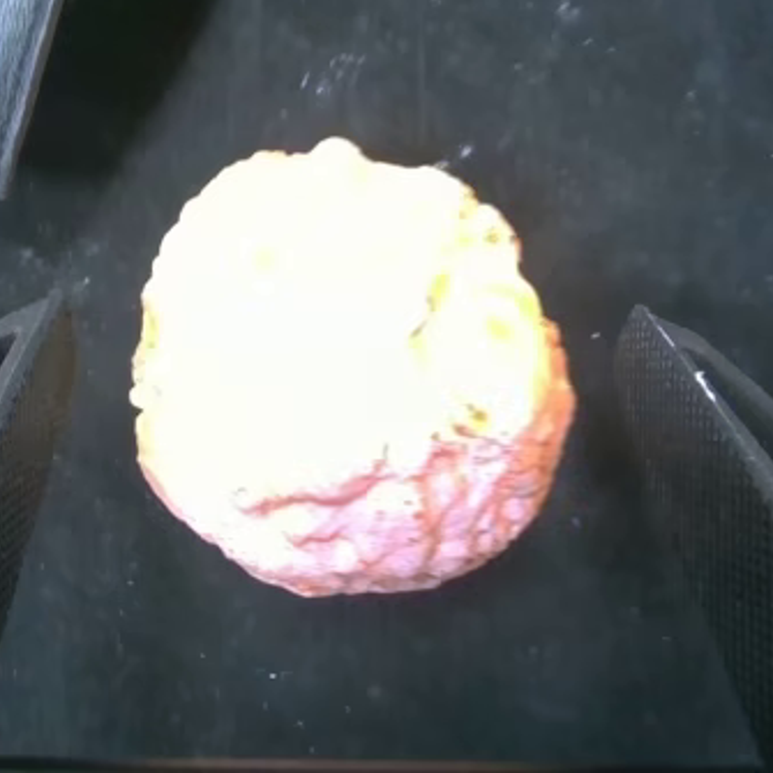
### Can I get the width of the knobbly round bun seen at [351, 370]? A rough figure will do.
7 centimetres

